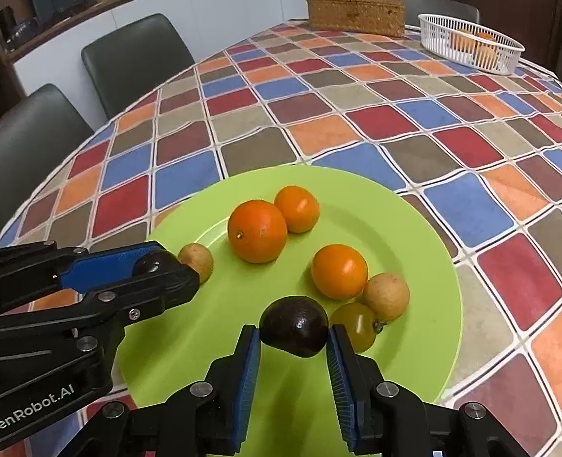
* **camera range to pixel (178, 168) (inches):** 12
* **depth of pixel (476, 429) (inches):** 2
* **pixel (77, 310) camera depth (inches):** 3
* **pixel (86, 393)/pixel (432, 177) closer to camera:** pixel (86, 393)
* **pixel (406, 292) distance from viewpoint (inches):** 6
